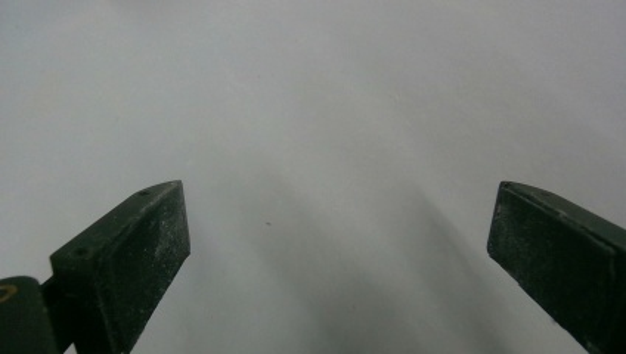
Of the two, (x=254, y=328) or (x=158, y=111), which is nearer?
(x=254, y=328)

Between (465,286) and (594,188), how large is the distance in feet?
0.197

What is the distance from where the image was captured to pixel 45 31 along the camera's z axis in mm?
154

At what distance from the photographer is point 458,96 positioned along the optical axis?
0.129 m

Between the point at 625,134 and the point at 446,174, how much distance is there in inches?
2.70

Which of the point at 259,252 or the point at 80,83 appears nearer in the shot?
the point at 259,252

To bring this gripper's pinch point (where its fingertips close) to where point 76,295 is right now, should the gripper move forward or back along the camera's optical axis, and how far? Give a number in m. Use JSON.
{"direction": "back", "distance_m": 0.055}

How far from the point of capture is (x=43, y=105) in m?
0.142

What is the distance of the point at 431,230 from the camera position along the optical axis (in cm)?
11.6

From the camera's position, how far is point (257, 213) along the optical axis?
0.122 metres

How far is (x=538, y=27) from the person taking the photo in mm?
134

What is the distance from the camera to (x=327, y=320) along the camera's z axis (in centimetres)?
11.0

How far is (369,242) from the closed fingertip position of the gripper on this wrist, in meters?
0.021

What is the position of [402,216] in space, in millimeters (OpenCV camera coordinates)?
(33, 15, 118)

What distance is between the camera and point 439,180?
0.120 metres

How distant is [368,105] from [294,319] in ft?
0.282

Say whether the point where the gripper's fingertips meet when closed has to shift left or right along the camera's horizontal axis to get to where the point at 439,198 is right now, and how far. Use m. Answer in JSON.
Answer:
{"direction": "right", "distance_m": 0.038}

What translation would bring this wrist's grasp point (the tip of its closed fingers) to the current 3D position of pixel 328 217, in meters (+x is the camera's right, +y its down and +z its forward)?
(-0.003, 0.009, 0.007)

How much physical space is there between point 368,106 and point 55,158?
0.437 feet

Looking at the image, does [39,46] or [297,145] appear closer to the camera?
[297,145]

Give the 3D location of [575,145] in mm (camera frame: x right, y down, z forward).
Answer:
(99, -12, 120)

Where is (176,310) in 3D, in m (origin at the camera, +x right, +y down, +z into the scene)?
(-0.049, 0.048, 0.115)

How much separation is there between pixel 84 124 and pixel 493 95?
172 mm

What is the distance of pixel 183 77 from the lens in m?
0.141

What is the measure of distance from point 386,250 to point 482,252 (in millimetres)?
34
